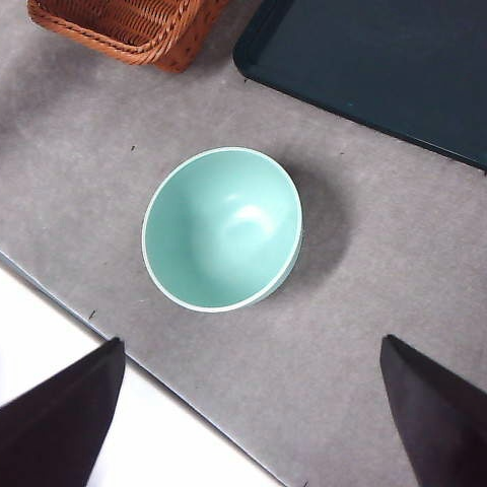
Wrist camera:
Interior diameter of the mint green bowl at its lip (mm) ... 114 millimetres
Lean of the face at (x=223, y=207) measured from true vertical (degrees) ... 51 degrees
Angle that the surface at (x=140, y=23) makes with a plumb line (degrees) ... 89 degrees
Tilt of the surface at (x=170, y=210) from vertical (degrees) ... 25 degrees
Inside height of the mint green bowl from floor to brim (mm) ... 53 millimetres
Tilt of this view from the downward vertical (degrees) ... 26 degrees
